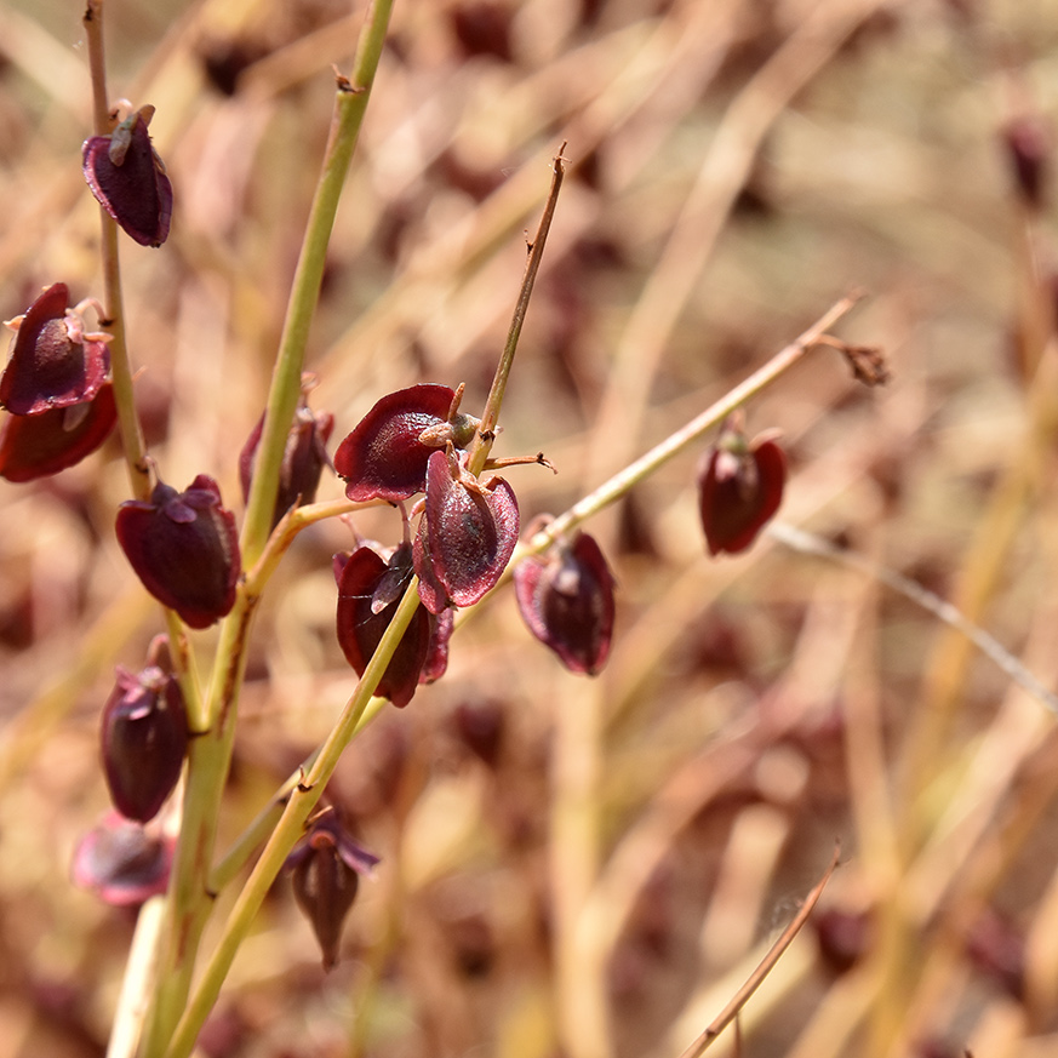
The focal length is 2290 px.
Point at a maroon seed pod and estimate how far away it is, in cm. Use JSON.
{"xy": [144, 736], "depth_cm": 14.4}
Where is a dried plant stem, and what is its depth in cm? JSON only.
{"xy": [272, 868], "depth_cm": 13.7}
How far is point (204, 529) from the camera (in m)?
0.14
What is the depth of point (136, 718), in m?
0.14
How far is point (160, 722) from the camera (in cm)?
14.4
